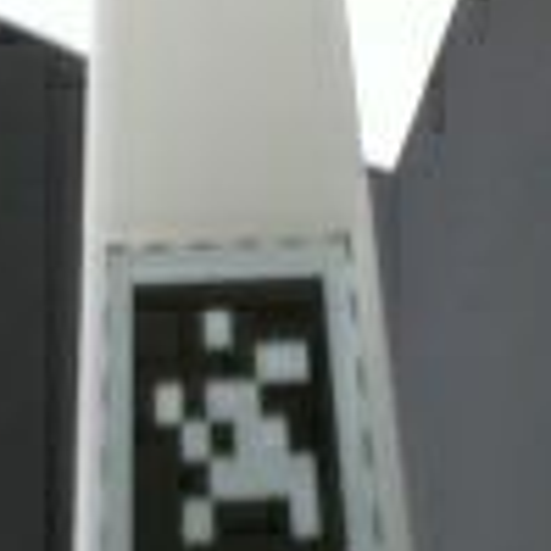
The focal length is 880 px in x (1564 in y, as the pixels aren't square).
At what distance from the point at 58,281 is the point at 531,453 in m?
0.141

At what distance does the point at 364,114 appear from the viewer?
0.591 ft

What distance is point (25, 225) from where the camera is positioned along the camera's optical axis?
0.215 metres

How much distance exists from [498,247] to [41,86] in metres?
0.118

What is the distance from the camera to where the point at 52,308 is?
22.6cm

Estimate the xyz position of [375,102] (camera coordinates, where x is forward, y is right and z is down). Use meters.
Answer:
(0.179, 0.020, -0.019)

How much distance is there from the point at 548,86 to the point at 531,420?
6.7cm

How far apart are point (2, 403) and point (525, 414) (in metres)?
0.149

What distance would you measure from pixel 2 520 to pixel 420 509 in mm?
127

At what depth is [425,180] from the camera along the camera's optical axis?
223 mm

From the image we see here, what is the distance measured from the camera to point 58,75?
0.199m

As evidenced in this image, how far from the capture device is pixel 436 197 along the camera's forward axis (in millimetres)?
226

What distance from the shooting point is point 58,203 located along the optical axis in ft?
0.699

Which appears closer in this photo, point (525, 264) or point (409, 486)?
point (525, 264)

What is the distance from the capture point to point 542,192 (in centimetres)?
22.9

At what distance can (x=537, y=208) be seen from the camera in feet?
0.757

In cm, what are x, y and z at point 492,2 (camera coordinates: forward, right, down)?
(20.6, 4.8, -3.4)

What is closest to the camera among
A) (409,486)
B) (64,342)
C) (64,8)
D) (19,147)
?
(64,8)

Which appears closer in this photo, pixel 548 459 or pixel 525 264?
pixel 525 264

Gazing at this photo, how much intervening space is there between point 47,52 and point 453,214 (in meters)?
0.103

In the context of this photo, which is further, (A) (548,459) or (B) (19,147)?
(A) (548,459)

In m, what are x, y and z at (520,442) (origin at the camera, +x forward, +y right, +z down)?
(0.265, 0.071, 0.028)

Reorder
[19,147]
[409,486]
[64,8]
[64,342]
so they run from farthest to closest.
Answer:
1. [409,486]
2. [64,342]
3. [19,147]
4. [64,8]
